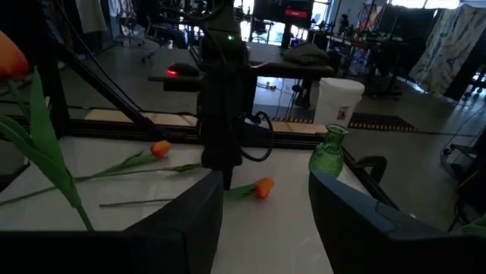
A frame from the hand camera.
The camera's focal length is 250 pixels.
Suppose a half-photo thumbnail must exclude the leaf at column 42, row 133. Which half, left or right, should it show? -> right
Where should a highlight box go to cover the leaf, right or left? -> left
